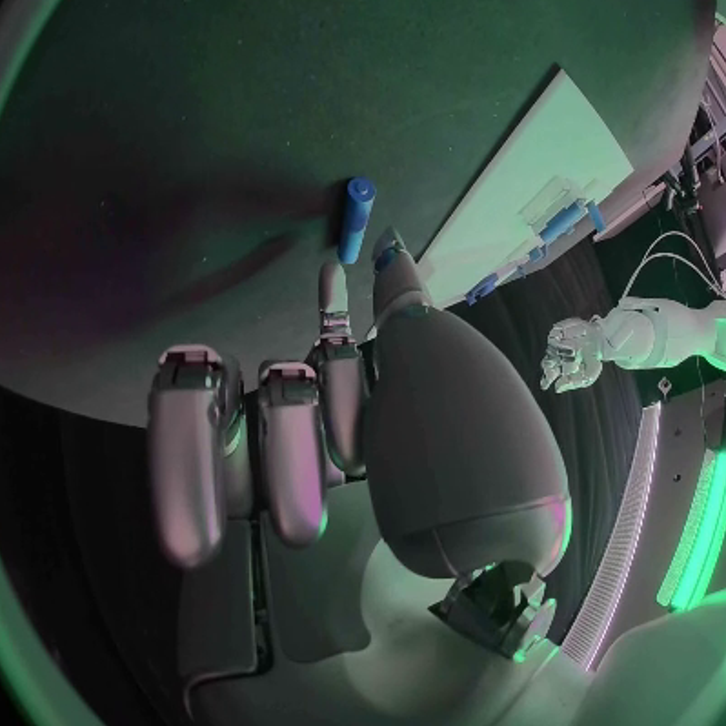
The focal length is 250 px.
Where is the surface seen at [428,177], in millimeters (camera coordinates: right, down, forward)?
(39, -90, 127)

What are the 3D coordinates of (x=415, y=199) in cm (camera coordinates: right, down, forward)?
(3.4, -8.6, 14.3)

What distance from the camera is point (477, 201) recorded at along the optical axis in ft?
0.535

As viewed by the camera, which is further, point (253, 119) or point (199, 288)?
point (199, 288)

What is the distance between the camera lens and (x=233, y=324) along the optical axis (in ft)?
0.592

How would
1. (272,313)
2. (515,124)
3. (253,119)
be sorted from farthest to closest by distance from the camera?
(272,313), (515,124), (253,119)

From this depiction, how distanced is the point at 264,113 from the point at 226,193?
34 millimetres

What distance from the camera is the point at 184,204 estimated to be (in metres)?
0.078

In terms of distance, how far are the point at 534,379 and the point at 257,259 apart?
1247 mm

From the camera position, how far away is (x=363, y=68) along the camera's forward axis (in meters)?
0.060

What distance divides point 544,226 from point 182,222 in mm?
331

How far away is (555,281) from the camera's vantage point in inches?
49.13

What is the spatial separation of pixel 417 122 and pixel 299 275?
111mm

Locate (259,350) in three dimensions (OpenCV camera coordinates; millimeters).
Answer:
(-109, -9, 244)

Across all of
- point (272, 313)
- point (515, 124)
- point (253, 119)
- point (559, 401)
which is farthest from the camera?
point (559, 401)

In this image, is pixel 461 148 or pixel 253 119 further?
pixel 461 148

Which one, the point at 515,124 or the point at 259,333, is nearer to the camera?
the point at 515,124

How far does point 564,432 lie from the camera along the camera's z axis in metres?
1.024

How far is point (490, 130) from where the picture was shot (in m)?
0.103

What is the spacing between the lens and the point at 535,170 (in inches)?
5.72

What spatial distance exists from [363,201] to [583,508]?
1754 mm

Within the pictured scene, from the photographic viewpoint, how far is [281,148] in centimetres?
7.9

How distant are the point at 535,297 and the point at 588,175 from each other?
3.890ft
